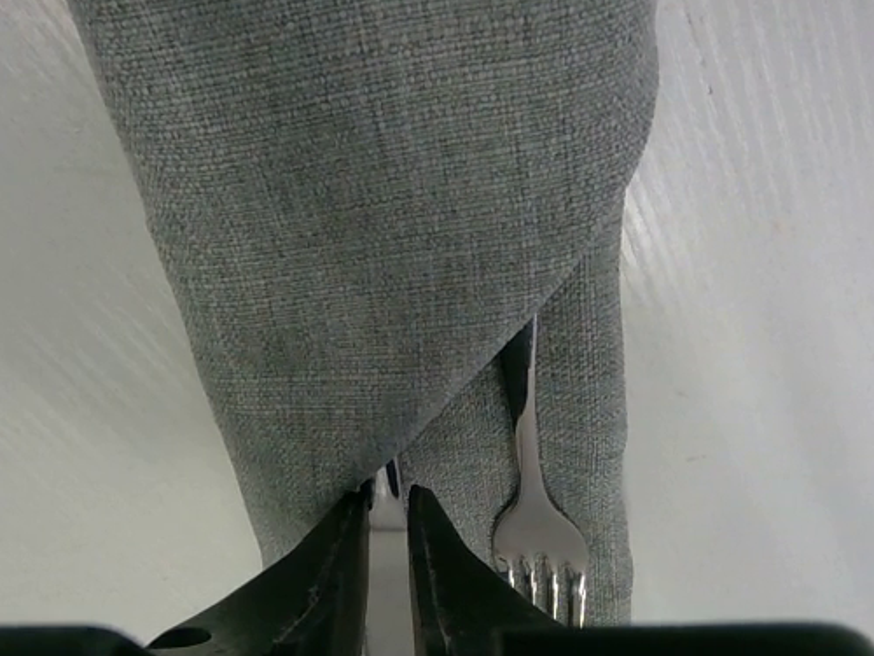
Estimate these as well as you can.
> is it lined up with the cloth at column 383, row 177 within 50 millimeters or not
No.
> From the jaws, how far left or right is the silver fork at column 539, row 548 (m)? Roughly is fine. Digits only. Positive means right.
+0.04
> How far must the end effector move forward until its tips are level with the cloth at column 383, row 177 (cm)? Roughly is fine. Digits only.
2
